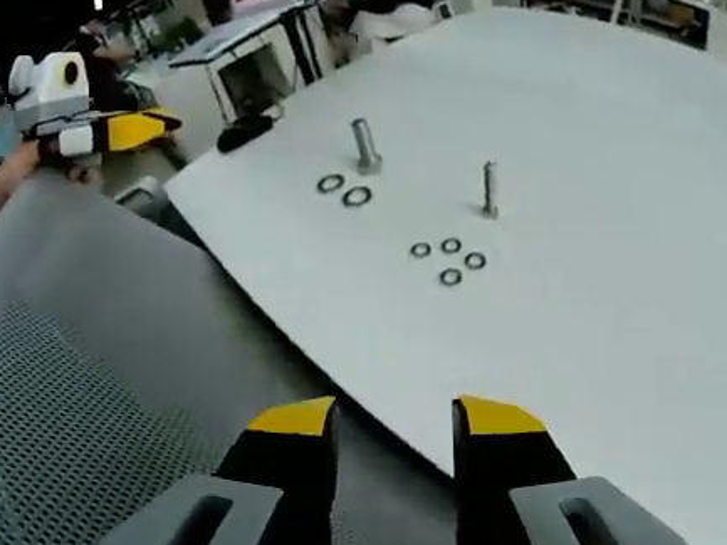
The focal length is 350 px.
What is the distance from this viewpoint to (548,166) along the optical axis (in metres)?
0.357

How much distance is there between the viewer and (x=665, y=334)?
20.7 centimetres

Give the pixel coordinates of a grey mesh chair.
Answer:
(71, 413)

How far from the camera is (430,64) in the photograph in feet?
2.050

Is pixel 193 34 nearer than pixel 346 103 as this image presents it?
No

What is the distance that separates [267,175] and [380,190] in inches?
7.36

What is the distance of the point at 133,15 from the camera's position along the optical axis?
3173 millimetres

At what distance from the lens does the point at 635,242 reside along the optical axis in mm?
265

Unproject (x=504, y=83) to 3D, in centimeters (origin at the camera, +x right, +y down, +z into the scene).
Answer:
(24.0, -32.2, 50.9)

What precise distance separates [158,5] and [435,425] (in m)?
5.686

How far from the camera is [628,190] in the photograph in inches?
11.96

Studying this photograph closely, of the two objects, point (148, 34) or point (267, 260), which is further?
point (148, 34)

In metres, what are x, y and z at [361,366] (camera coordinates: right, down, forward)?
(-0.002, 0.074, 0.272)

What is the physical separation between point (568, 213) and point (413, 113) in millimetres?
296

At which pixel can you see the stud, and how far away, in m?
(489, 188), 0.306 m

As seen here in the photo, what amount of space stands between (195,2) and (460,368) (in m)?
5.598

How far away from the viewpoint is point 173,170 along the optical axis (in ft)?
8.329

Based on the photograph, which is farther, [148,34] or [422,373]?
[148,34]

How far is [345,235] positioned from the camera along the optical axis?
14.48 inches
